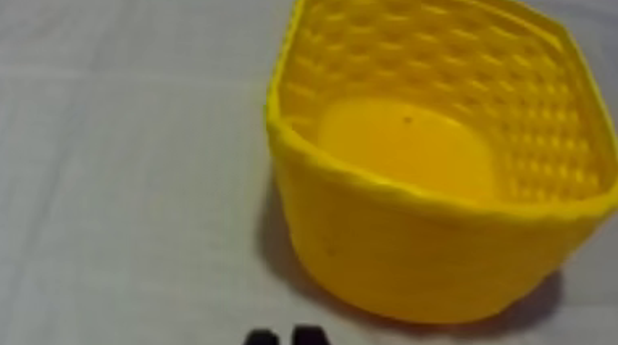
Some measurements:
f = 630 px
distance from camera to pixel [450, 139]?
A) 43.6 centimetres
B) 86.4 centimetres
A
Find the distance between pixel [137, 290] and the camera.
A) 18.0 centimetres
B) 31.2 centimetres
B
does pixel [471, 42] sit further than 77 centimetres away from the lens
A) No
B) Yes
A
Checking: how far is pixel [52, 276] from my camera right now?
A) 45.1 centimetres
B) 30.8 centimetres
B
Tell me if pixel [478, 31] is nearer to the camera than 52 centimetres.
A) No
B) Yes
B
